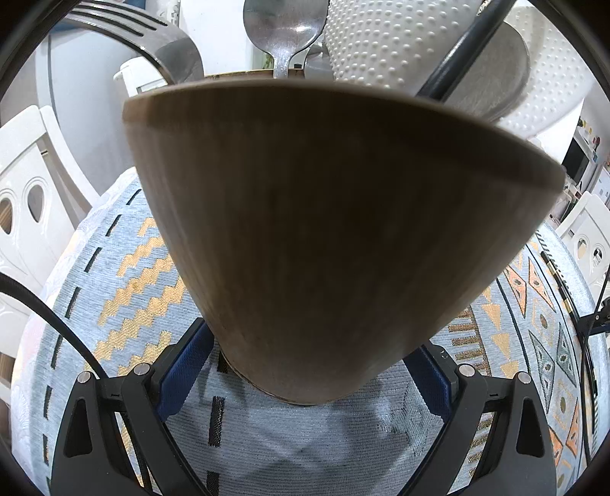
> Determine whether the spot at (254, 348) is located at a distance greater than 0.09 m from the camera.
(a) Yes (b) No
(b)
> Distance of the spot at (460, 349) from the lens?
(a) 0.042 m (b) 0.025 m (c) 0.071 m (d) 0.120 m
(d)
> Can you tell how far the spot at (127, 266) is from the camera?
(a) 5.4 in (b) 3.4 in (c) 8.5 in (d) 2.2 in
(a)
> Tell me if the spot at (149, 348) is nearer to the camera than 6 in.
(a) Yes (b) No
(a)
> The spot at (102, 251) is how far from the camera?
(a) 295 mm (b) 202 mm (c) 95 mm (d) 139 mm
(d)
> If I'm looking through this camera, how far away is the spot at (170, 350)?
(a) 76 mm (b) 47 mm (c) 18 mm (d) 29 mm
(a)
